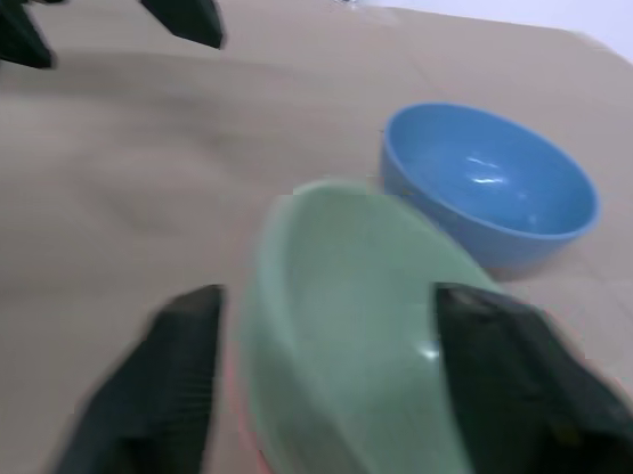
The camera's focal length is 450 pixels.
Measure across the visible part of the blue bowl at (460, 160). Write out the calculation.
Physical size ≈ 12.8 cm
Endpoints: (398, 113), (567, 243)
Apparent size = √((567 - 398)² + (243 - 113)²) = 213 px
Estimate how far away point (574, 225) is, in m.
0.27
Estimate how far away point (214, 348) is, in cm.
8.7
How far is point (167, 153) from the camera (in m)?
0.31
